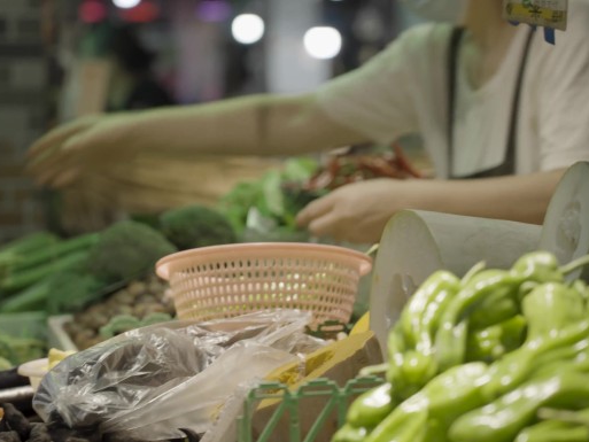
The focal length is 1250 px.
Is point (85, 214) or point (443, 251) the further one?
point (85, 214)

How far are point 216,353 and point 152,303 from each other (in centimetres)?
208

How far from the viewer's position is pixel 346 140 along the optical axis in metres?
5.38

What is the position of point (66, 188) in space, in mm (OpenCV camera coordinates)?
(-1102, -155, 5998)

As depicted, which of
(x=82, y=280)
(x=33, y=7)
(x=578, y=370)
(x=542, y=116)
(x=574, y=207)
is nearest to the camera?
(x=578, y=370)

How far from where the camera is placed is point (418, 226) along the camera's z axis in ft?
7.55

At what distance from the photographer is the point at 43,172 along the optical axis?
609cm

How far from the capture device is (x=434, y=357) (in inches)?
68.3

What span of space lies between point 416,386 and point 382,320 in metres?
0.72

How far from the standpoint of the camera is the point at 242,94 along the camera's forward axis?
577cm

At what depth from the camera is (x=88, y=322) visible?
4746 millimetres

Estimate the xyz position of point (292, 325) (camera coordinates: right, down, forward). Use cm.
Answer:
(-1, 23, 272)

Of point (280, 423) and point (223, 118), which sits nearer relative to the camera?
point (280, 423)

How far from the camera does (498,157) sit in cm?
468

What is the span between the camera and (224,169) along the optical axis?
5.72 metres

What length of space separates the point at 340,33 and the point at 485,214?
1737 mm

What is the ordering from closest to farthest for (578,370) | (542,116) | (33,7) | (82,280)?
(578,370)
(542,116)
(82,280)
(33,7)

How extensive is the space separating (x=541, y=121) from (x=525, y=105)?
10 cm

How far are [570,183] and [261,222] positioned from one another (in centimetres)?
314

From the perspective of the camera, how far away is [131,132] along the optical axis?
19.2 feet

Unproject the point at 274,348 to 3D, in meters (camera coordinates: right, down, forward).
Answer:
(-0.04, 0.27, 2.62)

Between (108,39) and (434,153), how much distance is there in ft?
6.02

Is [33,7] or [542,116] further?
[33,7]
